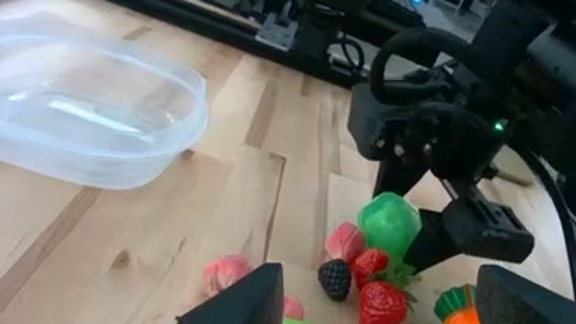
Give the 3D distance separating the spot at pixel column 519, row 70 and the spot at pixel column 245, row 306. A rough figure will do. Spell it out. twenty-four centimetres
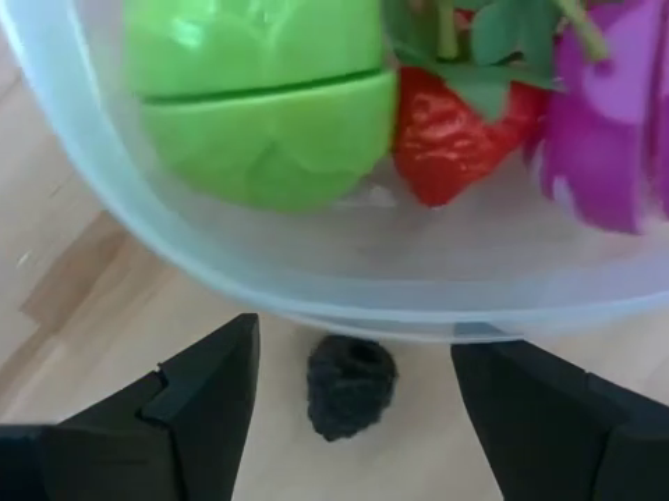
Give the 3D distance separating the spot at pixel column 439, row 34 and the spot at pixel column 326, row 138. A rough figure will do. Spell it out. four centimetres
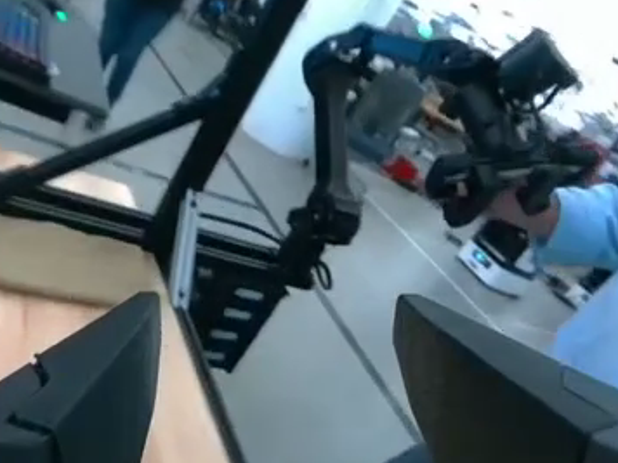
Give the 3D distance separating the spot at pixel column 582, row 385 and the spot at pixel column 85, row 380. A rough figure will do. Spell it out. six centimetres
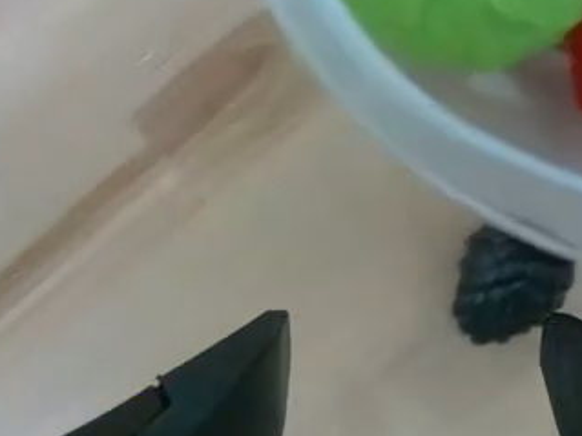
Give the 3D distance separating the spot at pixel column 174, row 429 and the spot at pixel column 276, row 312. A rough figure will do. Spell it out. four centimetres
